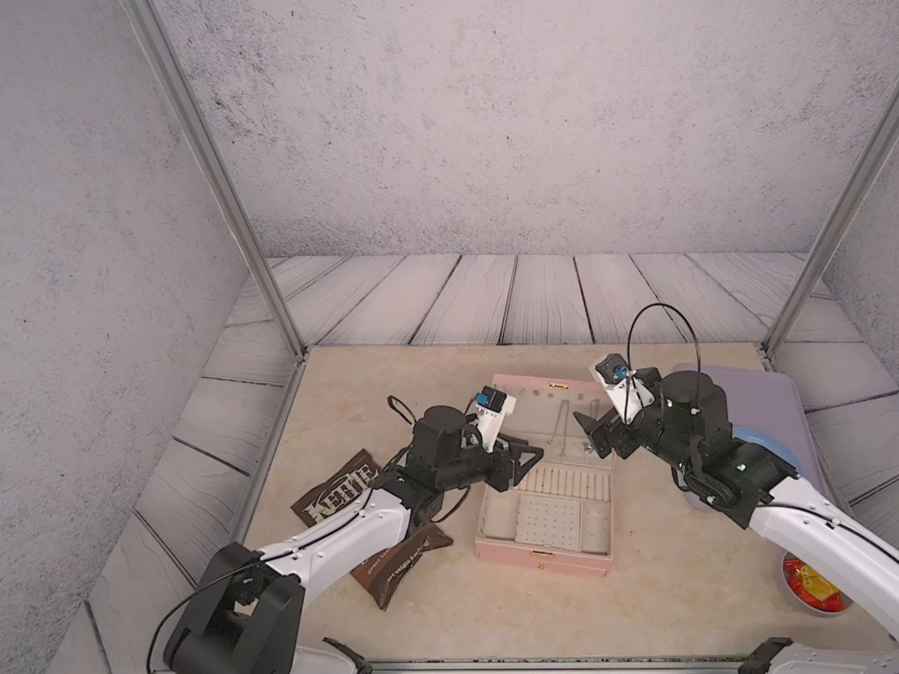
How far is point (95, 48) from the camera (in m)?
0.67
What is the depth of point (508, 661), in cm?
81.2
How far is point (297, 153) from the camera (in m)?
0.92
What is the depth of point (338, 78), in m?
0.82
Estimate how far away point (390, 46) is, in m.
0.79
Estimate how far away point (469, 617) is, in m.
0.84
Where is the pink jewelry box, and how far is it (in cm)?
(557, 514), 87.3 cm
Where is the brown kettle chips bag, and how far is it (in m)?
(381, 576), 0.837 m
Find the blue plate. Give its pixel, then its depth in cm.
(773, 447), 101.8 cm
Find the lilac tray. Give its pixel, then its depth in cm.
(755, 398), 112.5 cm
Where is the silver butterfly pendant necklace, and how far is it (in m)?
(564, 408), 0.875 m
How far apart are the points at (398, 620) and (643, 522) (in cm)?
46.8
